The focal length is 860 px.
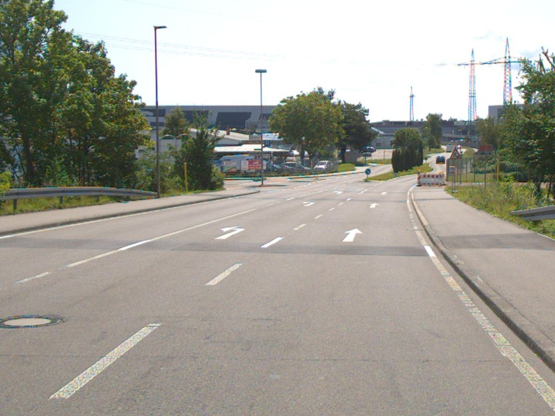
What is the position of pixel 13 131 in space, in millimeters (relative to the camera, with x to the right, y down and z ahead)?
(-11084, -3102, 36987)

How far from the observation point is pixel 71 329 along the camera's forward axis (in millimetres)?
8434

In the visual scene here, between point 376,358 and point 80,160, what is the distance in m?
33.0

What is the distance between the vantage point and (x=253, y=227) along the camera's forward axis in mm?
23965

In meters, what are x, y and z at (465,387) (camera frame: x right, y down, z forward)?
(1.35, 1.24, 6.14)

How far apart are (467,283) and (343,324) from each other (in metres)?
3.90

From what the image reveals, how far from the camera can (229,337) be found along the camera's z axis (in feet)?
26.4

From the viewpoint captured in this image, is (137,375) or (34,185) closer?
(137,375)

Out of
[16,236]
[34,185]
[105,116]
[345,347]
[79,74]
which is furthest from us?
[105,116]

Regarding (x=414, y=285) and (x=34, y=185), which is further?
(x=34, y=185)

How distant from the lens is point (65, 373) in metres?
6.60

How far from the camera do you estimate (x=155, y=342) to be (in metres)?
7.77

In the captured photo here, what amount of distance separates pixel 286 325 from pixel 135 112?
110ft

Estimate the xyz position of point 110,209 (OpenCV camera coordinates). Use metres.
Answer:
(-6.06, 0.03, 31.85)

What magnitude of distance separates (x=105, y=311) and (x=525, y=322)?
4.44 metres

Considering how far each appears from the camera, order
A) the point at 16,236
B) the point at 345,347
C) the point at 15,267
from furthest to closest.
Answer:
the point at 16,236
the point at 15,267
the point at 345,347

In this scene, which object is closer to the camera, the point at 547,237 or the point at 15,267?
the point at 15,267

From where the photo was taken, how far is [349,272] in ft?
43.2

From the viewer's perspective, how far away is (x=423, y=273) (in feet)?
43.2

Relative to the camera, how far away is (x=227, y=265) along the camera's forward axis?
46.4 feet

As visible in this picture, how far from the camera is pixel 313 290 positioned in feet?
37.4

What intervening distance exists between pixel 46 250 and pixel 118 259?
7.52ft

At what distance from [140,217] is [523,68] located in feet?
68.6
